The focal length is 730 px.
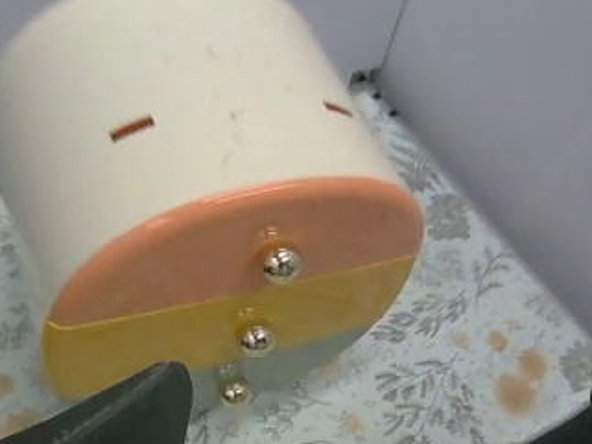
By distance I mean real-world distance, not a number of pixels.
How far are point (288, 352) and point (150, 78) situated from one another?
201 millimetres

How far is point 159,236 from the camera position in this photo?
1.134 feet

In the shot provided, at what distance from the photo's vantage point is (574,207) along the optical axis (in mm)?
681

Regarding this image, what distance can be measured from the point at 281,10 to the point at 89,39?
0.12 m

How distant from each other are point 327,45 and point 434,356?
13.44 inches

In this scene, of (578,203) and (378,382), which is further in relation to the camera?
(578,203)

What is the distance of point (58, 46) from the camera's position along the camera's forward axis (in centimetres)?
41.0

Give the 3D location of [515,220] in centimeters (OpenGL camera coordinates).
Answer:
(23.2, 0.3, -74.9)

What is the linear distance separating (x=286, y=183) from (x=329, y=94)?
0.09 m

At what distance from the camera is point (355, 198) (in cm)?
37.8

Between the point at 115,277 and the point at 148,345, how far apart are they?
7.0cm

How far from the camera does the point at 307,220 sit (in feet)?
1.24

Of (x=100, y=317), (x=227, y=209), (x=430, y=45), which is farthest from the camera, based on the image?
(x=430, y=45)

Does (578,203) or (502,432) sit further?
(578,203)

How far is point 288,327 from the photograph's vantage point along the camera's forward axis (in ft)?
1.51

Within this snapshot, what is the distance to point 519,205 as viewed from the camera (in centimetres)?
74.0

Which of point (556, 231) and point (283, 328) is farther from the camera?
point (556, 231)

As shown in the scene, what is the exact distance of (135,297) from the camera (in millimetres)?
373

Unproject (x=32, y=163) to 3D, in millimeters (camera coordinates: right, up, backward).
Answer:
(-135, 29, -400)

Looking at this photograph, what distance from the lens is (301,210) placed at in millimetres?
368

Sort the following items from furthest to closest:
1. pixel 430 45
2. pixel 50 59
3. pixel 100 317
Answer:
pixel 430 45 > pixel 50 59 > pixel 100 317

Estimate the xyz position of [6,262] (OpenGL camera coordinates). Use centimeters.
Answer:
(-22.0, -3.3, -58.9)

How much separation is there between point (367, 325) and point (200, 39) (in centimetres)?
22.2
